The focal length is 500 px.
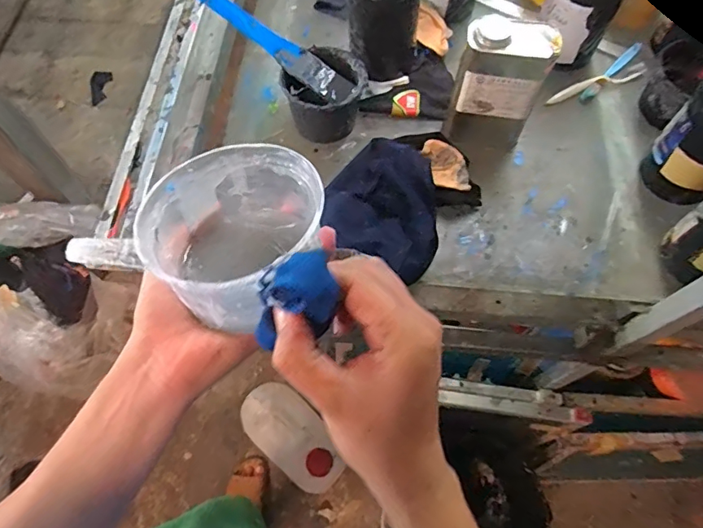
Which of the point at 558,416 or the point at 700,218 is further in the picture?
the point at 558,416

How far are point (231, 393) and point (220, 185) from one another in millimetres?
1083

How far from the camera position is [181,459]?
1.260m

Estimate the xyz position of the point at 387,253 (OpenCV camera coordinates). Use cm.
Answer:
(4.5, -1.4, 61.8)

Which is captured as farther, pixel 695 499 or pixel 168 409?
pixel 695 499

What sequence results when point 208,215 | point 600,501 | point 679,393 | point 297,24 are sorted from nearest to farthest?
point 208,215, point 297,24, point 679,393, point 600,501

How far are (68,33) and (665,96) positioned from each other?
183.4cm

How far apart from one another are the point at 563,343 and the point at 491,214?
0.672ft

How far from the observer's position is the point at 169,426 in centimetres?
30.2

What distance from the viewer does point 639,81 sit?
2.464 feet

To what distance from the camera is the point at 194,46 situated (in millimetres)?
771

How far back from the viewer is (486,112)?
2.164 feet

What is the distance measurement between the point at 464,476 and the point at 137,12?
1831 millimetres

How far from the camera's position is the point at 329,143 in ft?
2.354

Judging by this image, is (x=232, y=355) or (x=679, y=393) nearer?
(x=232, y=355)

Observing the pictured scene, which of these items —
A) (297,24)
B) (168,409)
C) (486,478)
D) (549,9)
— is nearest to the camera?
(168,409)

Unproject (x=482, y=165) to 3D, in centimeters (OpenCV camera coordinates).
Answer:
(18.6, -14.0, 70.4)

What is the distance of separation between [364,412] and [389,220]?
0.420 m

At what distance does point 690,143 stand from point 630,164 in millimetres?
102

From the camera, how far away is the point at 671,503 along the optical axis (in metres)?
1.109

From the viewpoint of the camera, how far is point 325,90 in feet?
2.204

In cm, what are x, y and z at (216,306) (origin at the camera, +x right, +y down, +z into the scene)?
(-7.8, 2.5, 28.6)

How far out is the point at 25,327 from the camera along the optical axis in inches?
47.43
